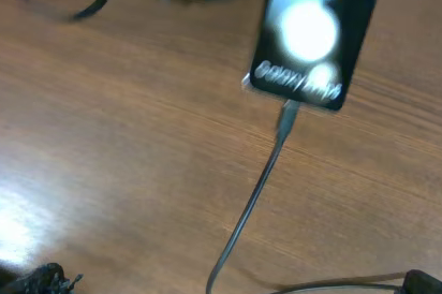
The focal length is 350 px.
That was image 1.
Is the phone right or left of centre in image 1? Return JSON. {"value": "right"}
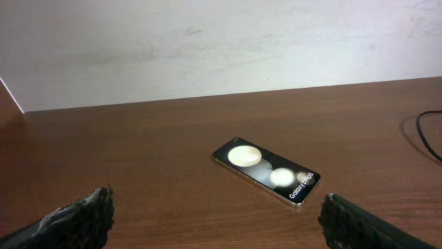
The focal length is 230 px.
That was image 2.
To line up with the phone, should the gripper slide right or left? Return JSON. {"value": "right"}
